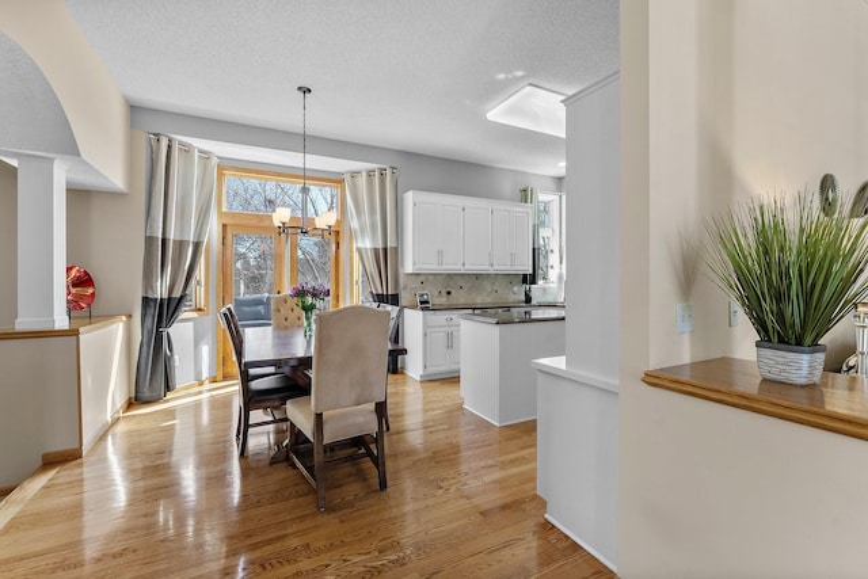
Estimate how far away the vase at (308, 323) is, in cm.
328.2
